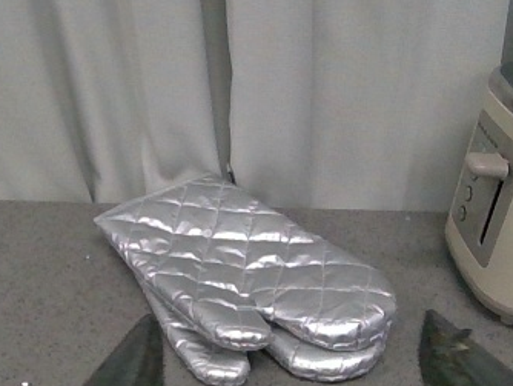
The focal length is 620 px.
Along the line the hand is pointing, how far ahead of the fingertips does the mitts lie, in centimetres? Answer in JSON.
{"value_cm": 35.5}
